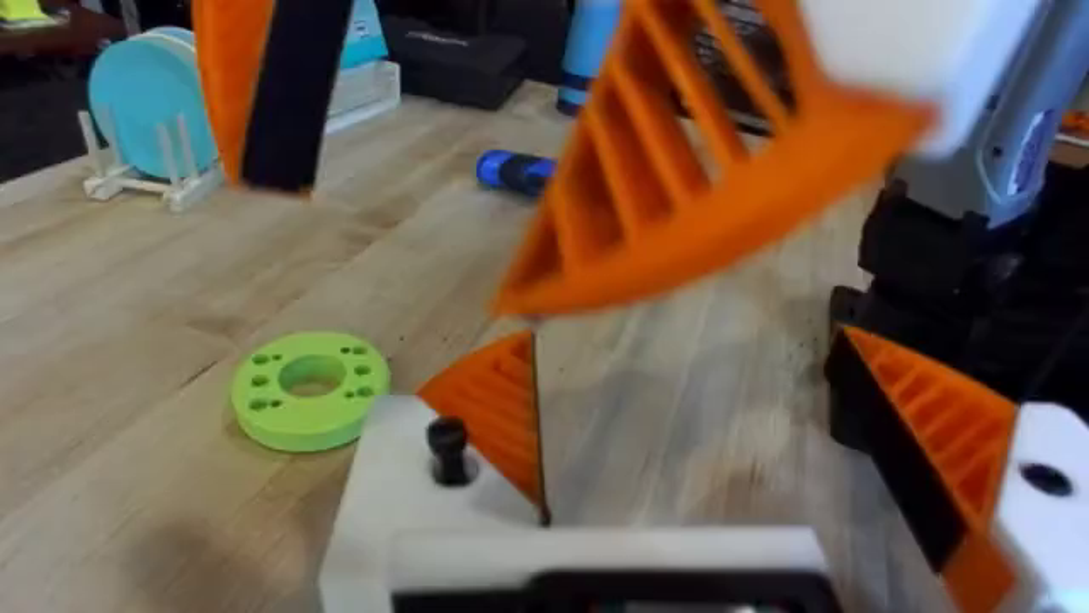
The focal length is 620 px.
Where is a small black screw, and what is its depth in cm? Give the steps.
Position in the image: (446, 452)
Edge pixels: (444, 415), (450, 485)
Size in pixels = √((450 − 444)² + (485 − 415)²) = 70 px
Actual size ≈ 1.5 cm
Depth = focal length × actual size ÷ size in pixels = 620 × 1.5 ÷ 70 = 13.3 cm
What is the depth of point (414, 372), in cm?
41.5
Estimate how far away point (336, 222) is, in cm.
56.1
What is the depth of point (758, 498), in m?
0.366
